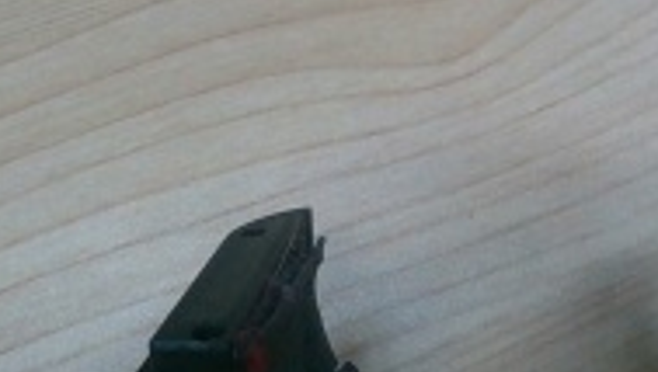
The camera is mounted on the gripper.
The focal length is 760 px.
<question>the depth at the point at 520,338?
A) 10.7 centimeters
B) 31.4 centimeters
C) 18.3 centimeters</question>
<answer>A) 10.7 centimeters</answer>
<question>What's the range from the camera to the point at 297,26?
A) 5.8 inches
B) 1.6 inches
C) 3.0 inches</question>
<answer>A) 5.8 inches</answer>
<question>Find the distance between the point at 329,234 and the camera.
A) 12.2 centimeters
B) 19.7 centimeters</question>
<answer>A) 12.2 centimeters</answer>
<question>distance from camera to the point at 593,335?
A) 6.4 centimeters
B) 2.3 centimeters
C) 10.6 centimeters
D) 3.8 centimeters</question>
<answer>C) 10.6 centimeters</answer>
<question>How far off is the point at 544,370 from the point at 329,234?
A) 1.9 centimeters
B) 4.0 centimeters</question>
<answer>B) 4.0 centimeters</answer>
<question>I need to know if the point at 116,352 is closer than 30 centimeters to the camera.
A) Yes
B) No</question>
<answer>A) Yes</answer>
